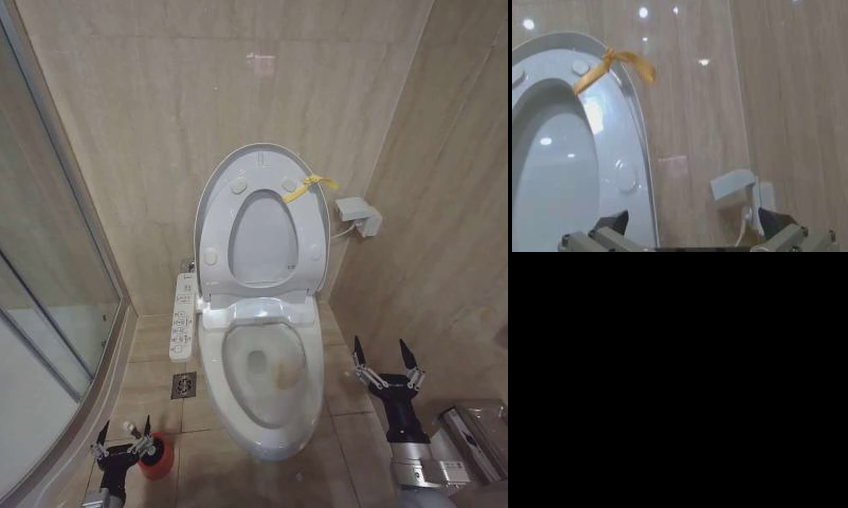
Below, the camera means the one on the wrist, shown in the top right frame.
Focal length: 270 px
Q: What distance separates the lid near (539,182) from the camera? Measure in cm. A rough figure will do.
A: About 52 centimeters.
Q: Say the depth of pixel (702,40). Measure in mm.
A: Estimated at 854 millimeters.
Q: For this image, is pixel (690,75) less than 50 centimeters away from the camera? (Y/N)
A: N
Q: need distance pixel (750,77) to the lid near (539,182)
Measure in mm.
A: The distance is about 528 millimeters.
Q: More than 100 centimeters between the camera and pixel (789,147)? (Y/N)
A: N
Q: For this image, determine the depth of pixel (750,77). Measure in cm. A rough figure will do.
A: Roughly 72 centimeters.
